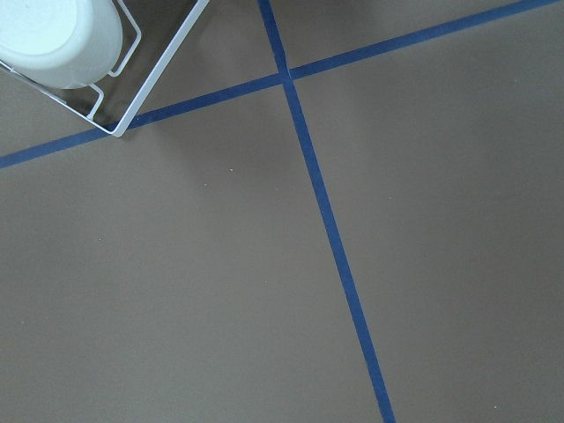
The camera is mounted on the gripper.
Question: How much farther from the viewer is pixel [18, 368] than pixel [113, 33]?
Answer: Roughly 99 mm.

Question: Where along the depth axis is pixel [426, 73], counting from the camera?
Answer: Roughly 347 mm.

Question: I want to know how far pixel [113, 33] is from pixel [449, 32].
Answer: Roughly 267 mm.

